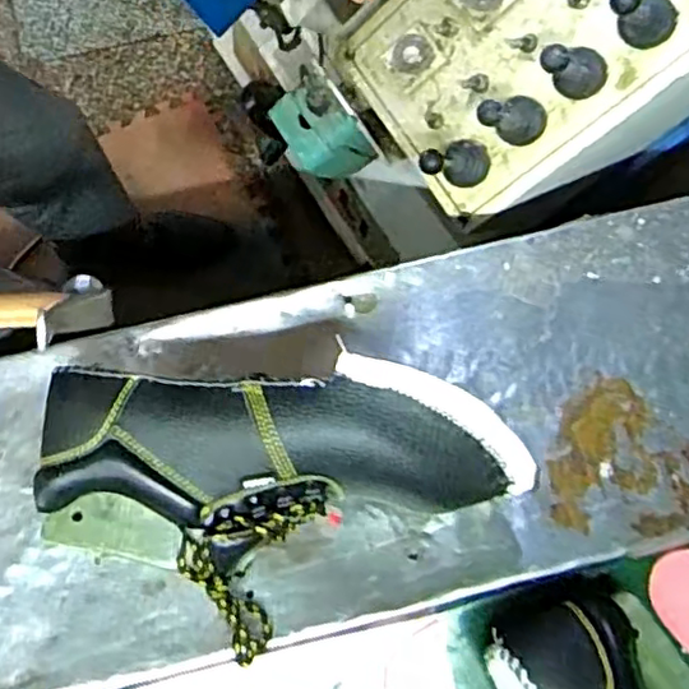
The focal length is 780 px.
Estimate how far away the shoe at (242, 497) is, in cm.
48.4
